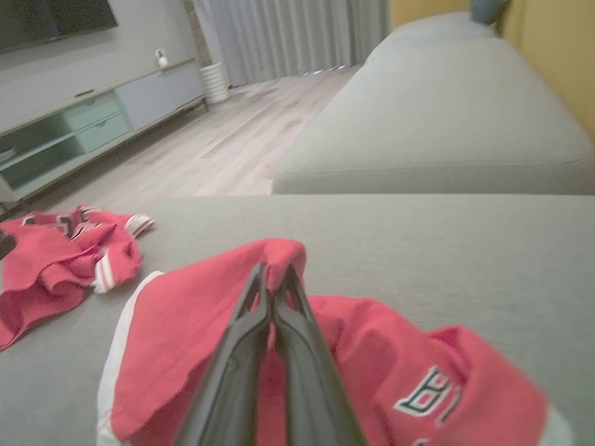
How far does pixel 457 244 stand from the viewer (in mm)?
292

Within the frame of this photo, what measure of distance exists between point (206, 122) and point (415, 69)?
2125 mm

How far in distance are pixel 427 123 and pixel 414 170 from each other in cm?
12.7

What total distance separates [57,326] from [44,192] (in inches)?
89.78

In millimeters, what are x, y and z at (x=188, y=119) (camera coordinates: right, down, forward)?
(-1091, -1026, 3024)

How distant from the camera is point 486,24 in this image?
1543mm

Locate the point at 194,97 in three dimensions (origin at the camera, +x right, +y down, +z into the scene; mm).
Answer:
(-988, -1204, 2936)

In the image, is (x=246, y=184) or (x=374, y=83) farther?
(x=246, y=184)

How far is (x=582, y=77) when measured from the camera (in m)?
0.62

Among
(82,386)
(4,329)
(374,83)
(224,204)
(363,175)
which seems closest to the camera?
(82,386)

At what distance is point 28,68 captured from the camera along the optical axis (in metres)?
1.92

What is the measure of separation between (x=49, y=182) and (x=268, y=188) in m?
1.52

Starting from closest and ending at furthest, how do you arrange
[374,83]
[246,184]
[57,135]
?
1. [374,83]
2. [246,184]
3. [57,135]

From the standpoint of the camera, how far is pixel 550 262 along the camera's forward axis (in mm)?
254

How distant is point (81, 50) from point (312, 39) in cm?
227.9

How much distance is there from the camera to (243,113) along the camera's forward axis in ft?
8.83

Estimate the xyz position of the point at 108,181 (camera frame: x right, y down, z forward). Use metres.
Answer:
(-1.281, -0.287, 1.971)

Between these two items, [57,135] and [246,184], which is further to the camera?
[57,135]

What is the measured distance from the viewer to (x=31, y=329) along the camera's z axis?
0.32 metres

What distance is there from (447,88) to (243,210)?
60.0 cm

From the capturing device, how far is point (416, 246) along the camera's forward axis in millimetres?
299

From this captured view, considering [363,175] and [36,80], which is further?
[36,80]

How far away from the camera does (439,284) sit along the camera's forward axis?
0.25 metres
